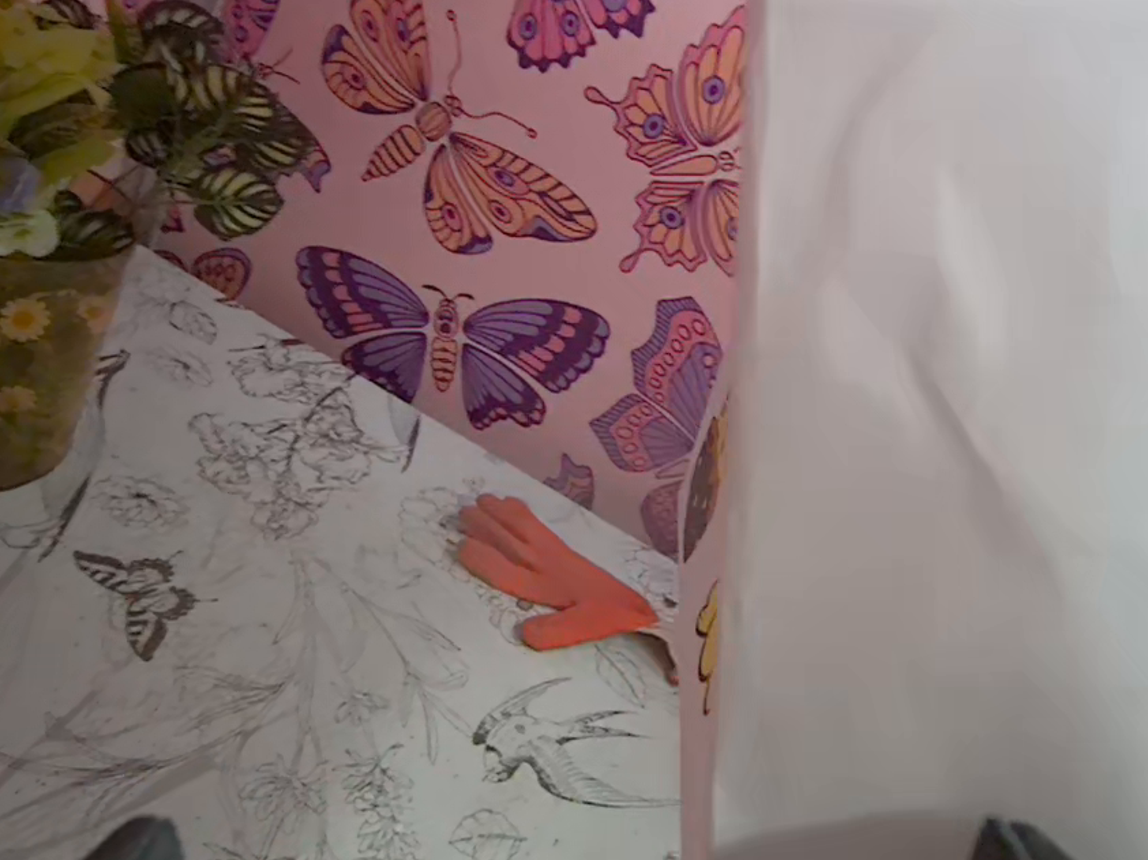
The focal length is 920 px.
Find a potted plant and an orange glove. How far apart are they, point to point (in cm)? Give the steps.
Potted plant: at (7, 123), depth ≈ 49.9 cm
Orange glove: at (516, 555), depth ≈ 73.9 cm
Difference across the image ≈ 37.1 cm
Depth difference = 73.9 − 49.9 = 24.0 cm
Total distance = √(difference across the image² + depth difference²) = √(37.1² + 24.0²) = 44.2 cm
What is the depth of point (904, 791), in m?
0.104
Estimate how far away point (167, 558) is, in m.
0.599
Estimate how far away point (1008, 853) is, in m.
0.090
